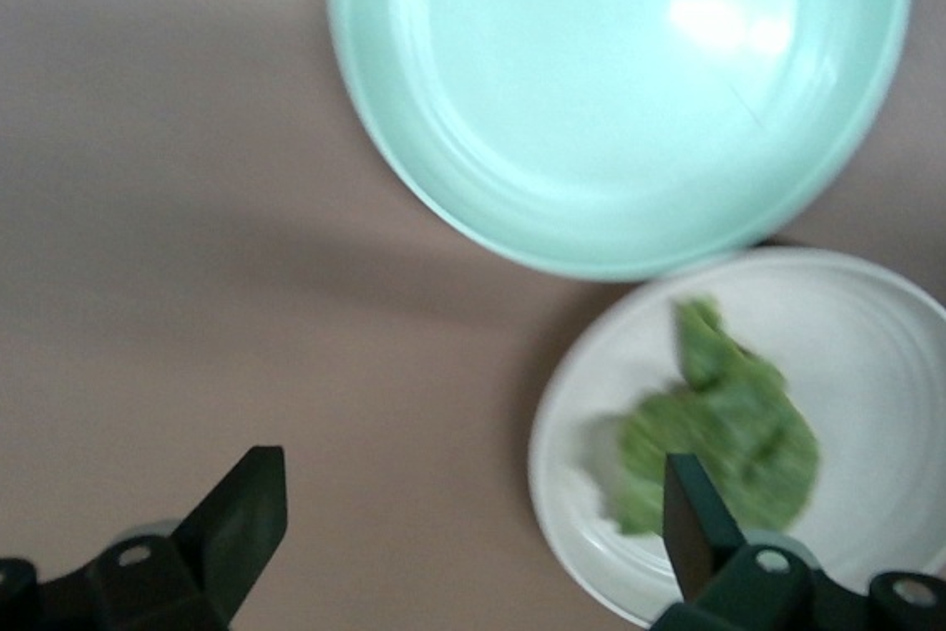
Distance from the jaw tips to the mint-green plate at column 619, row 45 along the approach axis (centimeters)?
9.2 centimeters.
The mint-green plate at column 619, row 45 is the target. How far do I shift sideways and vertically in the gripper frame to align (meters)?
Right by 0.050 meters, then up by 0.129 meters.
